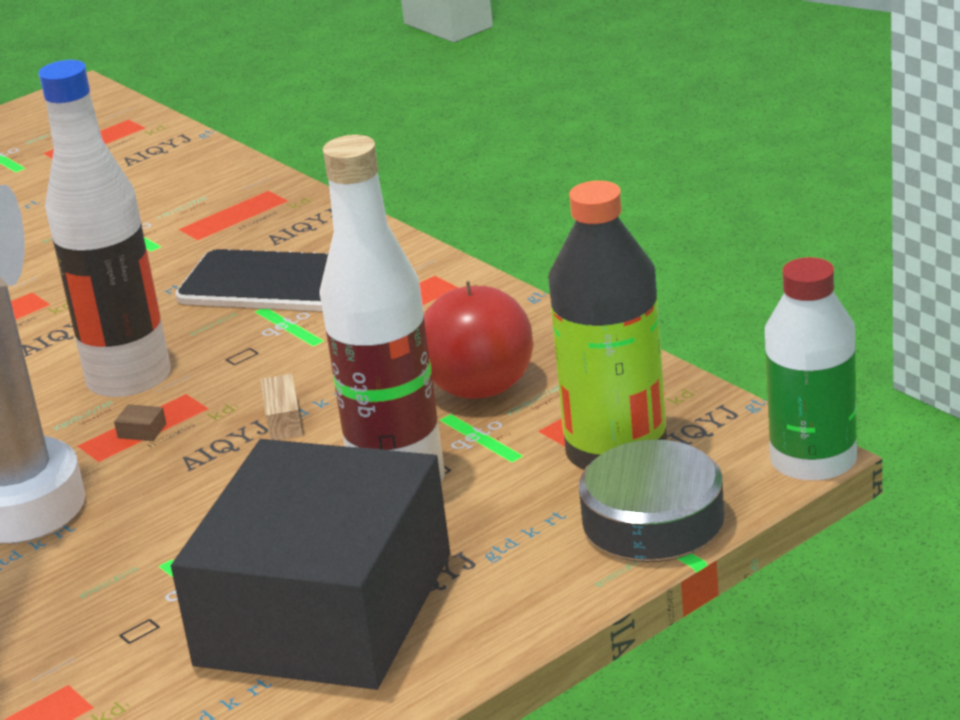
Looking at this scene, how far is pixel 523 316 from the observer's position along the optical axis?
141.5 cm

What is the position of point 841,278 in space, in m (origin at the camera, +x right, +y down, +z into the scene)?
(0.511, -0.115, 3.050)

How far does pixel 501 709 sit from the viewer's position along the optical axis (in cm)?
118.1

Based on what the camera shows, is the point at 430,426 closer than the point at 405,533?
No

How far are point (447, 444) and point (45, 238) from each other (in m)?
0.477

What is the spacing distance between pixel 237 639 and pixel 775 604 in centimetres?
132.5

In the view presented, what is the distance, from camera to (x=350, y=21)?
4084mm

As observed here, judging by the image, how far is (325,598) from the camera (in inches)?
45.67

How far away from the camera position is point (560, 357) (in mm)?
1319

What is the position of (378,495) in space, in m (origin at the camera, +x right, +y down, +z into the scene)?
(-0.057, 0.077, 1.219)

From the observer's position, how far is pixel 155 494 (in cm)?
137.5

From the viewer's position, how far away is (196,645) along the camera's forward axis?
1209mm

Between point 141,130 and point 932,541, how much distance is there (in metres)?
1.111

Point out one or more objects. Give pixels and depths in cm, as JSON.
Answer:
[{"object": "can", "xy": [652, 500], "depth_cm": 125.2}, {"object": "block", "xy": [281, 407], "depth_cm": 141.1}]

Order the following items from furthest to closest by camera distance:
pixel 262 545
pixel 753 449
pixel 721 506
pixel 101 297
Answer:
1. pixel 101 297
2. pixel 753 449
3. pixel 721 506
4. pixel 262 545

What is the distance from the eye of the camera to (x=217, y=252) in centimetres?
163.9

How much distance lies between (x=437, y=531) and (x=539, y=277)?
1.900 m

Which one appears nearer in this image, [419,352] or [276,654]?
[276,654]
